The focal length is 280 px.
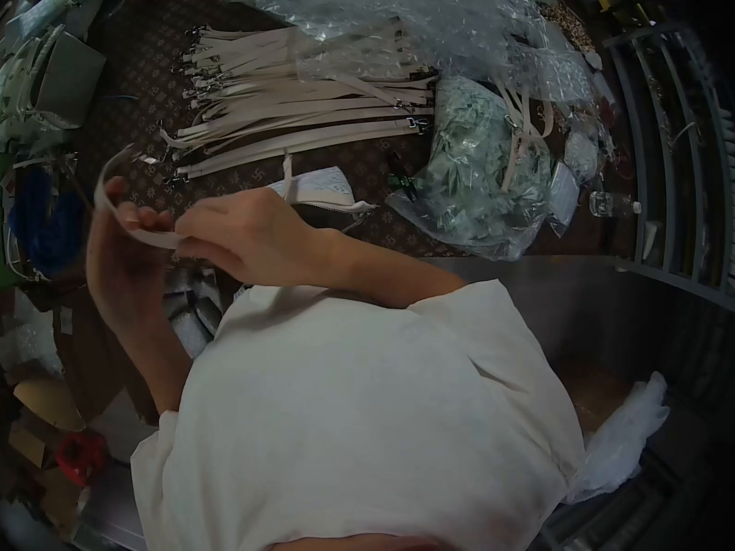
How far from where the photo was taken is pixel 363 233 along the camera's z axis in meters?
0.529

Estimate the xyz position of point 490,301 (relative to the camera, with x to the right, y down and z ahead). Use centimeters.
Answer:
(10.7, 2.2, 22.7)

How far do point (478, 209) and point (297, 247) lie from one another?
43.0 cm

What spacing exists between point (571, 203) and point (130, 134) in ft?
3.472

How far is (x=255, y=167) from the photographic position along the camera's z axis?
18.18 inches

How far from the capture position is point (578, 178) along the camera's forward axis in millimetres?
581

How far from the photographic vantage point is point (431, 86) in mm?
479

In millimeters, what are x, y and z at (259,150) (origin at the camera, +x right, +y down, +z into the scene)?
(-194, -232, 457)

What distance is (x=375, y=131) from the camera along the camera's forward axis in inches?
18.85

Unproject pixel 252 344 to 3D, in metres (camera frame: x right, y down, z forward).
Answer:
(-0.087, 0.053, 0.198)

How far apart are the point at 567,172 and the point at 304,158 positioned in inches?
25.66

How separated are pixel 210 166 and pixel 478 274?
144.3 cm

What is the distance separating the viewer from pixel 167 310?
1045 mm

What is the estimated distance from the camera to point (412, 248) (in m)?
0.554

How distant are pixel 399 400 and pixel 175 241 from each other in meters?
0.189

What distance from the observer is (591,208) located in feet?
2.046

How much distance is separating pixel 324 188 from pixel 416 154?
0.236 metres

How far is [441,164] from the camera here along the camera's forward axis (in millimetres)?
464
